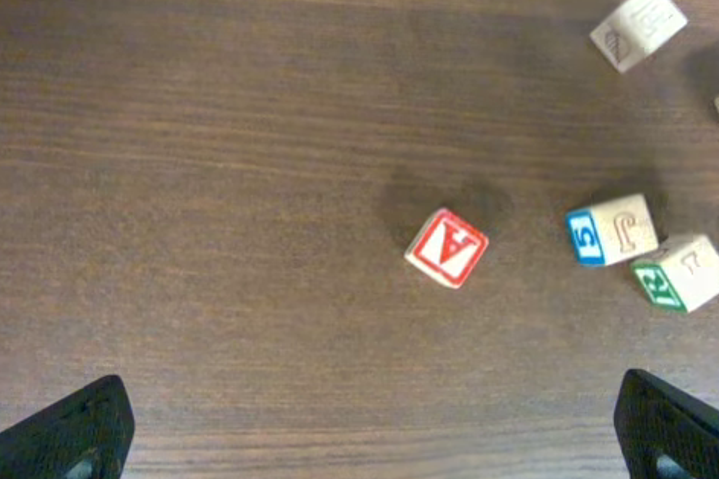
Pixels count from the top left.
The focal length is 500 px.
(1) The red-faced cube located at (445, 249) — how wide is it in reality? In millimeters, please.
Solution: Approximately 32 mm.
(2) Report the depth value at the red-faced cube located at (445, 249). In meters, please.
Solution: Approximately 0.250 m.
